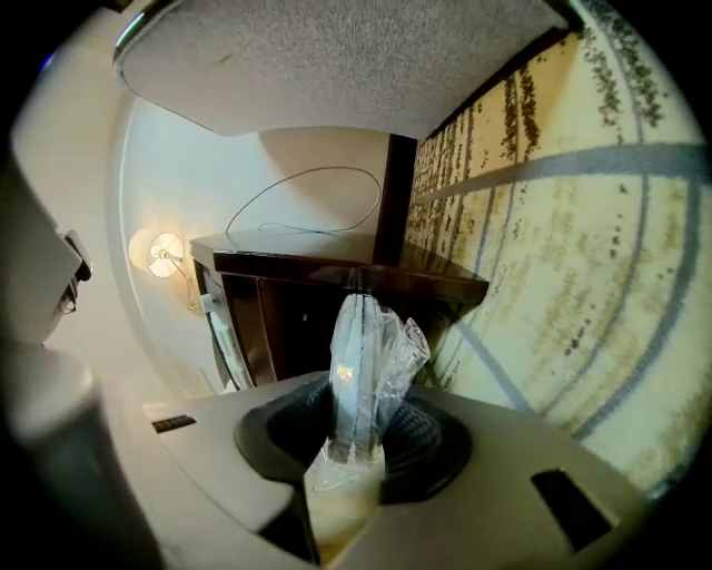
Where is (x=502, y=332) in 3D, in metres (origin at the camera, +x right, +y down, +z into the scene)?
(0.173, 0.051, 0.160)

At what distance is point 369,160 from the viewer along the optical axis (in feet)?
1.87

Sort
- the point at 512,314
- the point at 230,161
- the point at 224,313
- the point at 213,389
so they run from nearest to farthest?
the point at 512,314 → the point at 224,313 → the point at 230,161 → the point at 213,389

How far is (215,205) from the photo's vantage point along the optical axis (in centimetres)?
63.4

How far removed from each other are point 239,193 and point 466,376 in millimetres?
983

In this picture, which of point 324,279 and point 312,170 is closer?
point 324,279

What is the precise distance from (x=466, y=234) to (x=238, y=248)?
0.35 metres

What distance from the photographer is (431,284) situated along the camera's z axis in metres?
0.20

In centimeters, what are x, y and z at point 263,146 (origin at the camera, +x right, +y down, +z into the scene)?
(-40.0, -61.6, 54.2)

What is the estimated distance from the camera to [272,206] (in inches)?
25.28

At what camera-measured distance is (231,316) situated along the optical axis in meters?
0.23

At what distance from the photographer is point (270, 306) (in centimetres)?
23.1

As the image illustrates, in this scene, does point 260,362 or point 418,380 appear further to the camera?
point 418,380

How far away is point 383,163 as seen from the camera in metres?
0.57

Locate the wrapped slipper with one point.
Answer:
(362, 356)

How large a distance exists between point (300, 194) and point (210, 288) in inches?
20.95

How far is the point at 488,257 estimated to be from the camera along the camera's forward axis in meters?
0.20

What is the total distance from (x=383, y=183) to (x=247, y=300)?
25.14 inches
